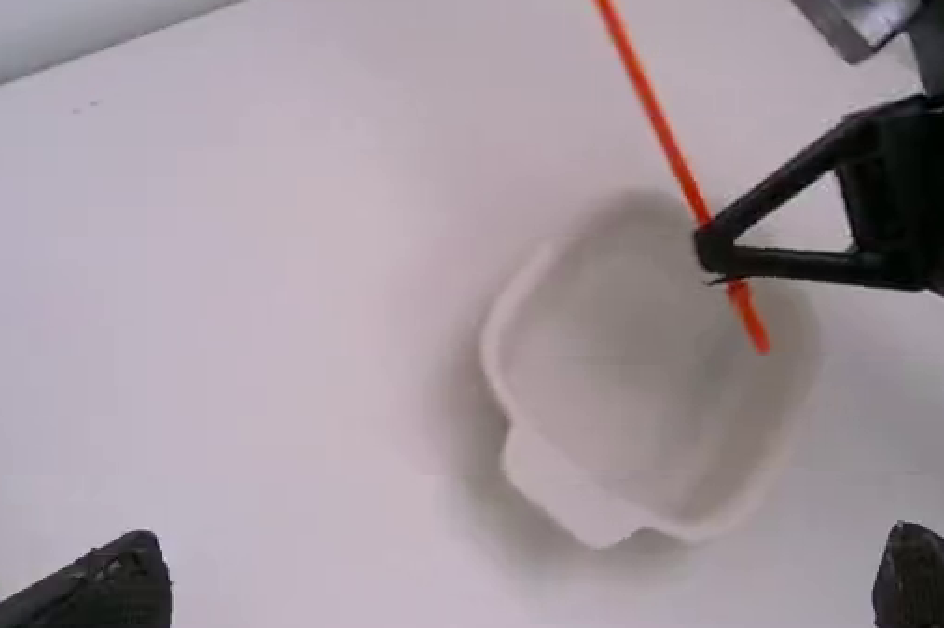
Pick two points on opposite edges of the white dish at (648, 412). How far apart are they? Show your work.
Physical size ≈ 14.8 cm
Edges: (511, 284), (773, 478)
Size in pixels = sqrt((773 - 511)^2 + (478 - 284)^2) = 326 px
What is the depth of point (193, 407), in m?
0.294
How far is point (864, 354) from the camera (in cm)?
46.4
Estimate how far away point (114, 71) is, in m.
0.390
